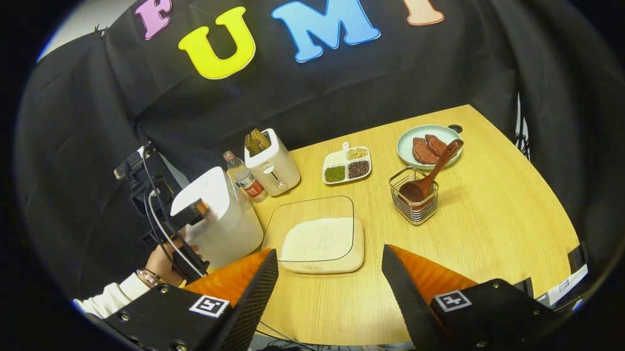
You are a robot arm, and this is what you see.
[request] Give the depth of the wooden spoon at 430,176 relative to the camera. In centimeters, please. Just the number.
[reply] 36.0
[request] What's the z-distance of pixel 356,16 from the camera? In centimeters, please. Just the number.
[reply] 52.9
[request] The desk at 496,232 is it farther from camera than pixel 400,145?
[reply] no
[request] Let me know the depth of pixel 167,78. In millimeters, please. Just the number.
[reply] 693
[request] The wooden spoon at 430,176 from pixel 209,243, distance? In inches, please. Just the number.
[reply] 20.5
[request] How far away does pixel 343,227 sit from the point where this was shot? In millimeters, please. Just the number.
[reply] 484
